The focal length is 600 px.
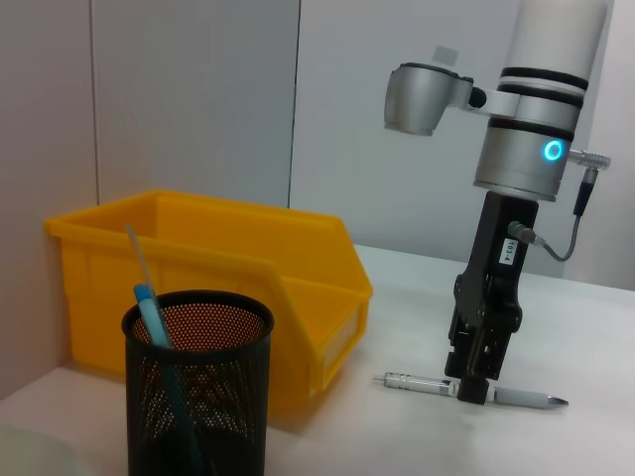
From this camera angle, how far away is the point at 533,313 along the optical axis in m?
0.650

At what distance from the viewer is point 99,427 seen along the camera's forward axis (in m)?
0.410

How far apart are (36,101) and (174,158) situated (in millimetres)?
176

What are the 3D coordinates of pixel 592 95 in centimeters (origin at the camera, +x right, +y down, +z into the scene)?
(36.6, -18.8, 79.2)

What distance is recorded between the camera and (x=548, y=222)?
840 mm

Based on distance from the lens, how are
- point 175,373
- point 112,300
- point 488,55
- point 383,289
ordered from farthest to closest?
1. point 488,55
2. point 383,289
3. point 112,300
4. point 175,373

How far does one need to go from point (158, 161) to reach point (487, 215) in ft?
1.005

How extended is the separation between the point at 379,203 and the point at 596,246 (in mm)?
307

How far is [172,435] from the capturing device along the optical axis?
317mm

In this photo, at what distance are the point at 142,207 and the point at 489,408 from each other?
334mm

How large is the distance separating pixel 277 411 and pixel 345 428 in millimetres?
50

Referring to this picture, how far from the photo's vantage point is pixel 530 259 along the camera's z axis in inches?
33.80

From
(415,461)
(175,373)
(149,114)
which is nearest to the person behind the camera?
(175,373)

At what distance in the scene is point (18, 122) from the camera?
0.409 m

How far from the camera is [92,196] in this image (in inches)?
19.20

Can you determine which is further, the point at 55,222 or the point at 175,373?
the point at 55,222

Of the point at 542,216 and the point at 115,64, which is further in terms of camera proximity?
the point at 542,216

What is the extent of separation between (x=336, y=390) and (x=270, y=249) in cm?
13.4

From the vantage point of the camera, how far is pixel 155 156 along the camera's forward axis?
55.8 centimetres

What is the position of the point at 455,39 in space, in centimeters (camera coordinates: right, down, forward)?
(18.9, -26.3, 79.4)

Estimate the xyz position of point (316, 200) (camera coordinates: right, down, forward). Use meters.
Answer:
(0.008, -0.058, 0.877)

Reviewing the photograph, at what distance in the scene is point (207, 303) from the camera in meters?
0.376
